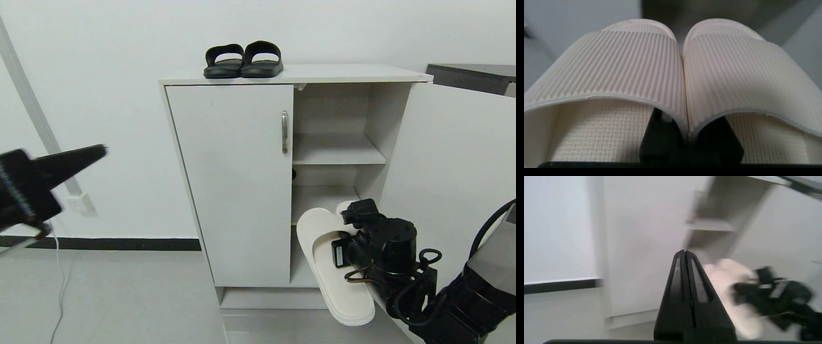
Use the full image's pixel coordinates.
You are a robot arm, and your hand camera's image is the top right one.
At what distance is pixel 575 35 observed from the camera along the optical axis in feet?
0.719

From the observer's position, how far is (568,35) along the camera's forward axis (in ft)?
0.724
